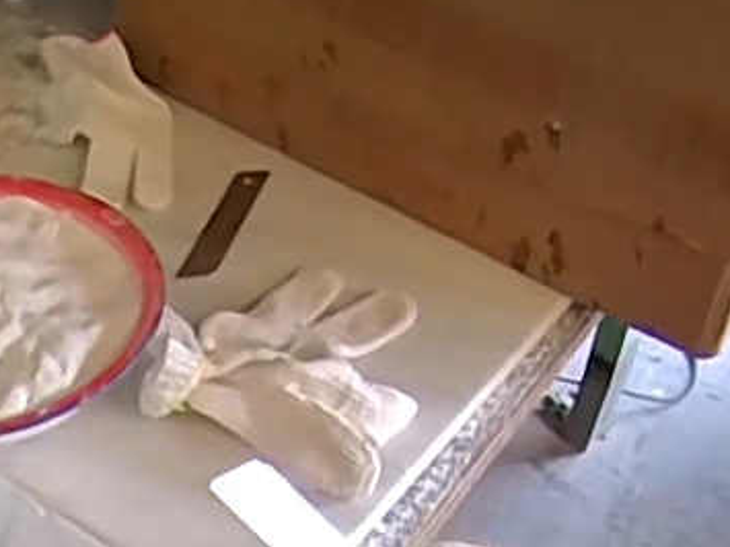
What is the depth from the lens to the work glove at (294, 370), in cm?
56.6
